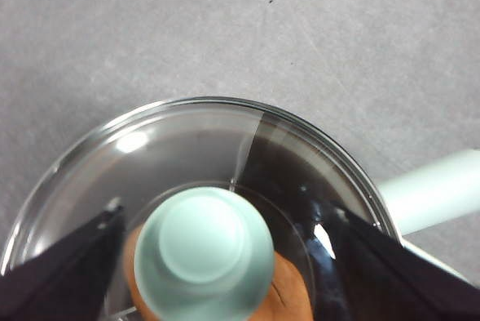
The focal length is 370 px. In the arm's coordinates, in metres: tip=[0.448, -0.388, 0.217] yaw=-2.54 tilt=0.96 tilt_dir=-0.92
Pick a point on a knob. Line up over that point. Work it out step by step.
Knob: at (202, 251)
Going straight down, the gripper lands at: (228, 214)
Offset right in the image ≈ -0.007 m
Offset up in the image ≈ -0.015 m
Image right, in the arm's axes = (cos(yaw), sin(yaw)) = (cos(-2.54), sin(-2.54)) = (-0.824, -0.566)
Image up, in the arm's axes = (-sin(yaw), cos(yaw)) = (0.566, -0.824)
Move = offset right · image right + offset up · image up = -0.007 · (-0.824, -0.566) + (-0.015) · (0.566, -0.824) = (-0.003, 0.016) m
Goal = tip + move = (0.448, -0.388) + (-0.003, 0.016) = (0.445, -0.372) m
Distance to move = √((-0.003)² + 0.016²) = 0.016 m
Lined up to begin with (within 0.02 m)? 0.016 < 0.02, so yes
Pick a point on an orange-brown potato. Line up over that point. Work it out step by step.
Orange-brown potato: at (287, 294)
Going straight down, the gripper lands at: (228, 214)
Offset right in the image ≈ 0.021 m
Offset up in the image ≈ -0.017 m
Image right, in the arm's axes = (cos(yaw), sin(yaw)) = (cos(-2.54), sin(-2.54)) = (-0.824, -0.566)
Image up, in the arm's axes = (-sin(yaw), cos(yaw)) = (0.566, -0.824)
Move = offset right · image right + offset up · image up = 0.021 · (-0.824, -0.566) + (-0.017) · (0.566, -0.824) = (-0.027, 0.002) m
Goal = tip + move = (0.448, -0.388) + (-0.027, 0.002) = (0.421, -0.386) m
Distance to move = √((-0.027)² + 0.002²) = 0.027 m
Lined up to begin with (within 0.02 m)? 0.027 ≥ 0.02, so no
